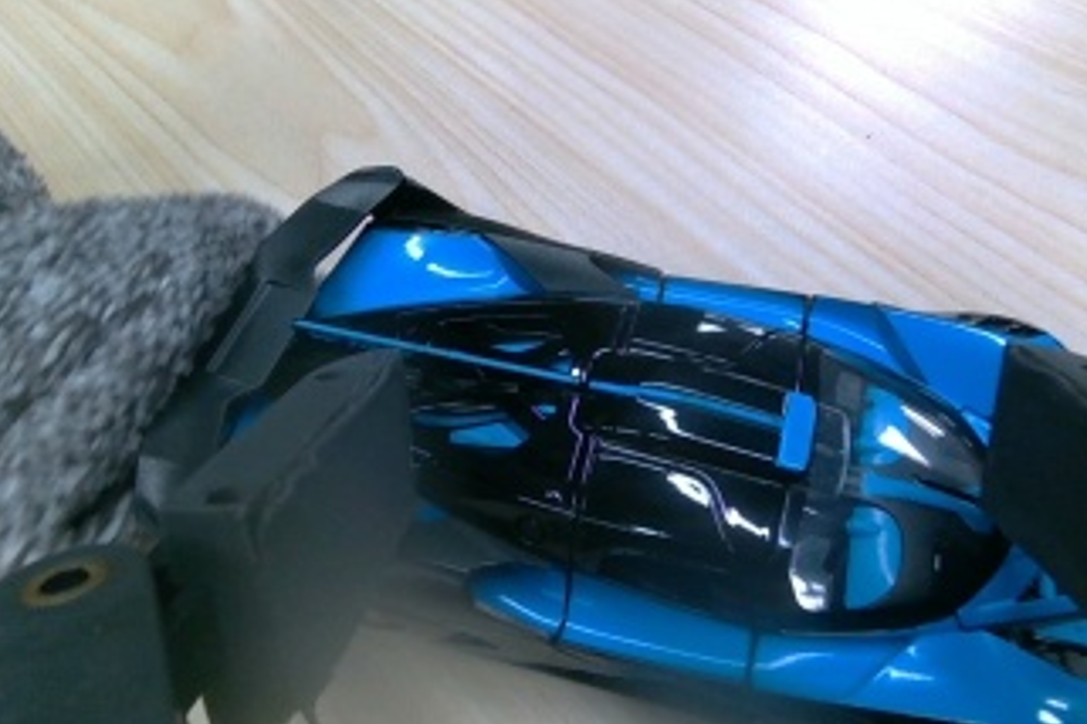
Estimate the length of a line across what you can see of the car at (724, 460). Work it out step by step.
Real size ≈ 5.7 cm
Opposite edges: (672, 676), (765, 292)
Apparent size = sqrt((765 - 672)^2 + (676 - 292)^2) = 395 px
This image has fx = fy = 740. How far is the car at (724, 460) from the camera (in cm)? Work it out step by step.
Depth = focal length * real size / apparent size = 740 * 5.7 / 395 = 10.7 cm
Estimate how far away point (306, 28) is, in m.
0.21
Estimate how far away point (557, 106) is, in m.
0.19
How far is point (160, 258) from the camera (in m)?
0.11
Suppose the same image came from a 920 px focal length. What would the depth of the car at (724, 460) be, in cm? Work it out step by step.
Depth = focal length * real size / apparent size = 920 * 5.7 / 395 = 13.3 cm
